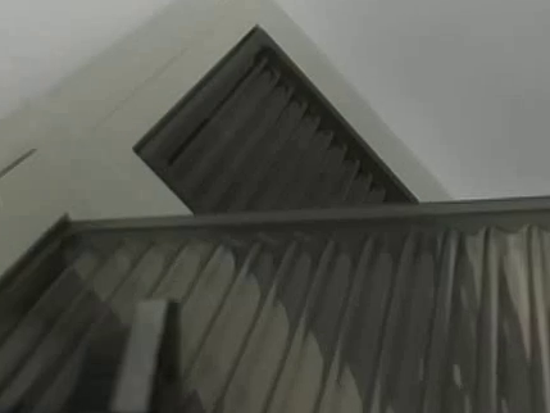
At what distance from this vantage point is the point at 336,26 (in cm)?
62.2

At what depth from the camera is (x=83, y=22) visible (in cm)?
67.9

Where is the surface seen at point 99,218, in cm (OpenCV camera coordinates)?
(-6.0, 0.4, 32.2)

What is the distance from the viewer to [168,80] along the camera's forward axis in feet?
1.531

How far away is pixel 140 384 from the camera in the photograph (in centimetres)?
12.7

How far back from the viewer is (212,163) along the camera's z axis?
17.63 inches

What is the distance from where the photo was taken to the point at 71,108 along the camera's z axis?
386mm

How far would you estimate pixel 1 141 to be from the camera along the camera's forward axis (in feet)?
1.122

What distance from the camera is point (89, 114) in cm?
39.1

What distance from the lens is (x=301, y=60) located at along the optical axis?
1.955 ft
